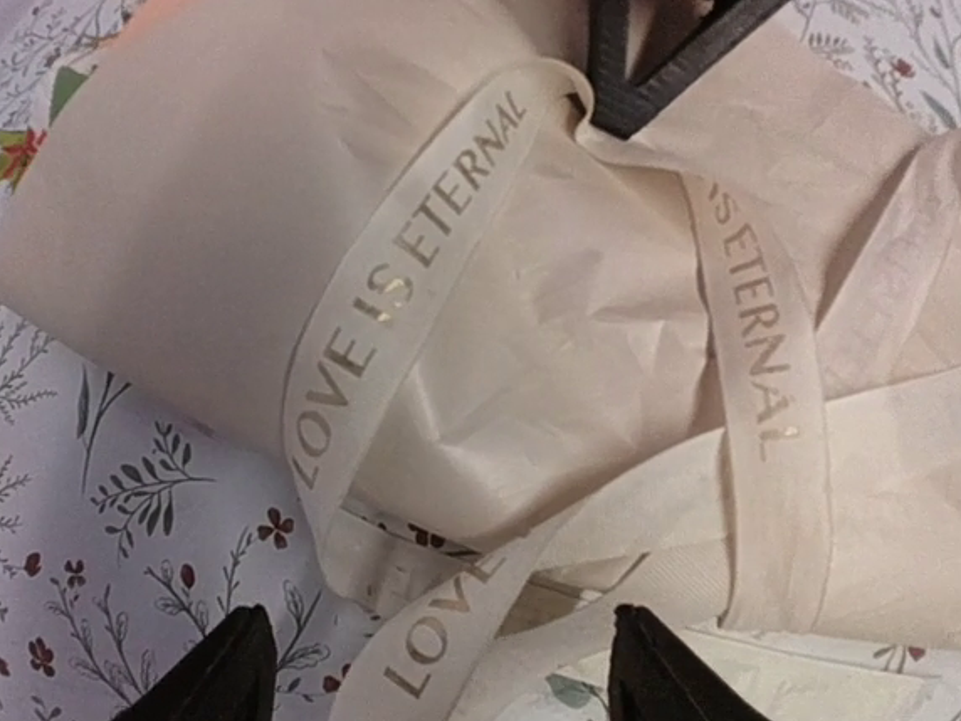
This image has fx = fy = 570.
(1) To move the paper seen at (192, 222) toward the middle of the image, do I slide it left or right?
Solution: Right
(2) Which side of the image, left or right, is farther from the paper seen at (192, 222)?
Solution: Right
